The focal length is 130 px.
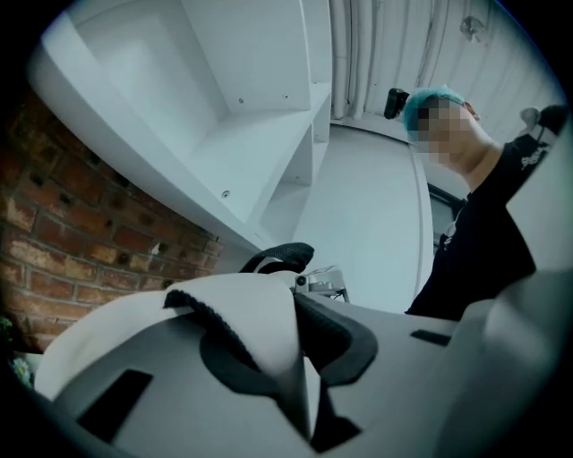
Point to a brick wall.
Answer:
[72,241]

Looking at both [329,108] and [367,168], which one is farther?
[367,168]

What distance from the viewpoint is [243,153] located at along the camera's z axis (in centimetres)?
22.2

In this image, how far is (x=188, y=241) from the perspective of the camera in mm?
395

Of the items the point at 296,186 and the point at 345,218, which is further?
the point at 345,218

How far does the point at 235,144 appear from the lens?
23.8cm

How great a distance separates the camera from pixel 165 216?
0.296 metres

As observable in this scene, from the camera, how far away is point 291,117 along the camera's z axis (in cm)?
25.1

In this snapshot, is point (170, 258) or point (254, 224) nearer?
point (254, 224)

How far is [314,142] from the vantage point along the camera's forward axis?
0.610 m

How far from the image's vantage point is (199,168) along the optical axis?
8.95 inches

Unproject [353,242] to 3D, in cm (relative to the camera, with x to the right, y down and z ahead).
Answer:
(38.4, 8.4, 73.0)

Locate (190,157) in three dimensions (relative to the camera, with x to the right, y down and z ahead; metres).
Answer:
(-0.217, -0.159, 0.249)

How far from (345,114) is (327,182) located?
70.6cm

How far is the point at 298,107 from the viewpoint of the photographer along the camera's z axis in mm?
253

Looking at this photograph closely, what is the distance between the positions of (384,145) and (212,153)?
1.448 metres

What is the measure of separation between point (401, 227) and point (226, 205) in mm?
973

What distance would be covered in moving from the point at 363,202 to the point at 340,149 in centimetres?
54.8
